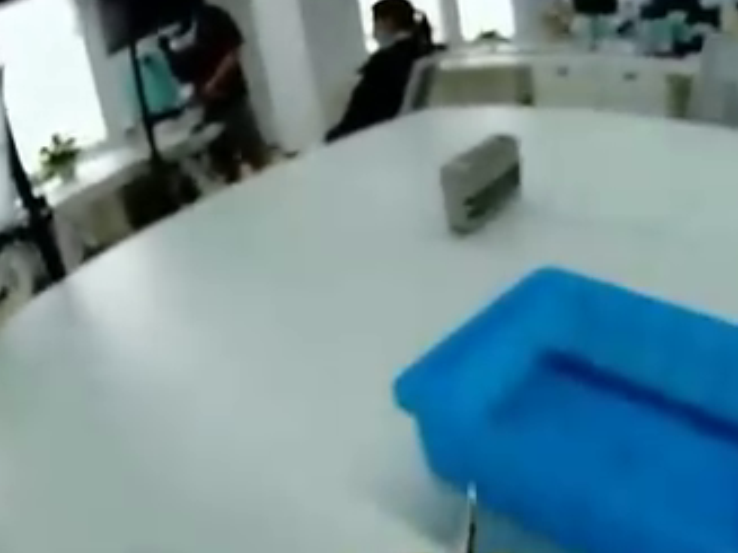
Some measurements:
Operator: From the camera's point of view, is the surface at x=138, y=418 or the surface at x=290, y=30 farther away?
Robot: surface at x=290, y=30
Operator: Guess how far the surface at x=328, y=118 is from the lens. I need it in inches. Just the number.
Robot: 150.1
Operator: What distance is the surface at x=328, y=10 from the camera at (inches)? Just the number.
Robot: 137.5
Operator: How far back from the lens is the surface at x=549, y=508 (inches)? Just the number.
Robot: 5.9
